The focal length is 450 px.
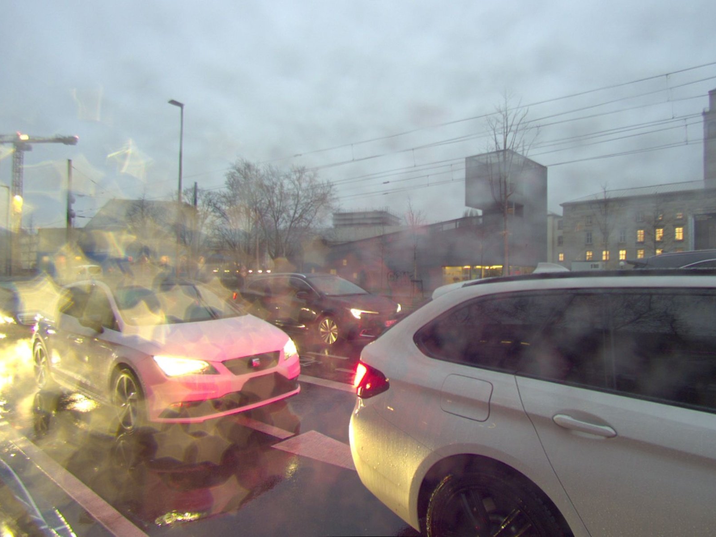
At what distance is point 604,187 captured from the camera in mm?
19629

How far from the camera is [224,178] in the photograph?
77646mm

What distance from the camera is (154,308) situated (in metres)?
6.85

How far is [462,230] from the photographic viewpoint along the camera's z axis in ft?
148

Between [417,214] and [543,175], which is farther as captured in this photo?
[543,175]

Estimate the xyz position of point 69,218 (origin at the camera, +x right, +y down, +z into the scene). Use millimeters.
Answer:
(-21483, -3614, 34355)

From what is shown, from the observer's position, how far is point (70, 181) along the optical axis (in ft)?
114

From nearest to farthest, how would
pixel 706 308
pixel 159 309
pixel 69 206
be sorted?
1. pixel 706 308
2. pixel 159 309
3. pixel 69 206

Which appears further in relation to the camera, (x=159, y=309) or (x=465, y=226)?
(x=465, y=226)

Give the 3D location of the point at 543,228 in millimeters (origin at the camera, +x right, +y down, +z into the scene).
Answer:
(20101, -4141, 47448)

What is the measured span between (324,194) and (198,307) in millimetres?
72940

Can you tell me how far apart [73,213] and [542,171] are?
4372 cm

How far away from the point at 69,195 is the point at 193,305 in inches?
1372

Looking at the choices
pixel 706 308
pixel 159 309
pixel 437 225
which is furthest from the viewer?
pixel 437 225

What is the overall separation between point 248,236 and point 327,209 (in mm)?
18236

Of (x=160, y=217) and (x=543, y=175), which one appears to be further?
(x=160, y=217)

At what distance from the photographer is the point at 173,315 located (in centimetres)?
611

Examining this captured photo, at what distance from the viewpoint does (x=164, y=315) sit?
6.01 metres

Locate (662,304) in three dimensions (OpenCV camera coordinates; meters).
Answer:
(1.21, 0.14, 1.72)

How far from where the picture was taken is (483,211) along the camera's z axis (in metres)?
47.3

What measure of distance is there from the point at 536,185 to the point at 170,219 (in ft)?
178

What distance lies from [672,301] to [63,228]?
35.6m

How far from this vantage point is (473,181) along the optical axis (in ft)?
146
